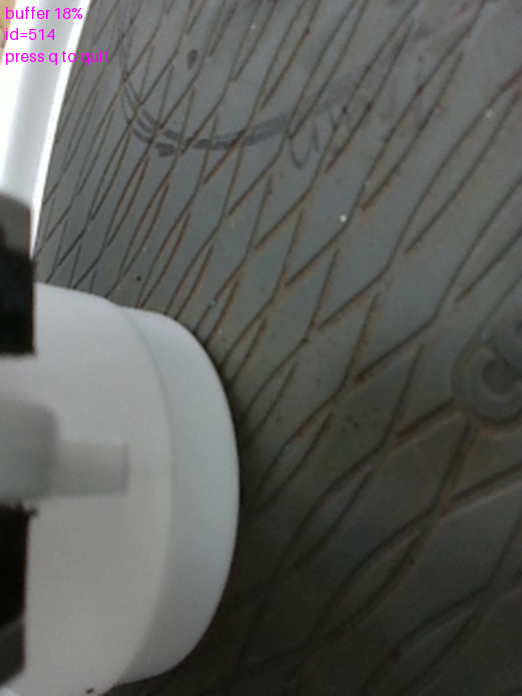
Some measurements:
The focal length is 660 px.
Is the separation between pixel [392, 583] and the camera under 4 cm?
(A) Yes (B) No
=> B
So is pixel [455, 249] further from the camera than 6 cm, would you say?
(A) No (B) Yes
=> B
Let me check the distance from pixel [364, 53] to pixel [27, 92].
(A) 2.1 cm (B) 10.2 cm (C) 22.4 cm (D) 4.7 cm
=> B
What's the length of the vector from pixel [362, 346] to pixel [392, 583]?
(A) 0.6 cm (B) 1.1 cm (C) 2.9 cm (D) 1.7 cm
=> C
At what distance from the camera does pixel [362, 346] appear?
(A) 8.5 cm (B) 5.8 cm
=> A
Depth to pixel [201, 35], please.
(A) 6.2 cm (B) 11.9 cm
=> B
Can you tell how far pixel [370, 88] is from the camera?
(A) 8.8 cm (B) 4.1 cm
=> A
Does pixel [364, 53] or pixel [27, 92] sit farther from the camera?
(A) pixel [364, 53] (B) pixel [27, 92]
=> B
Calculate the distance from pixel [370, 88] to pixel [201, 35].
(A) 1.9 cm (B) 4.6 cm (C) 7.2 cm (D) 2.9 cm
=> B
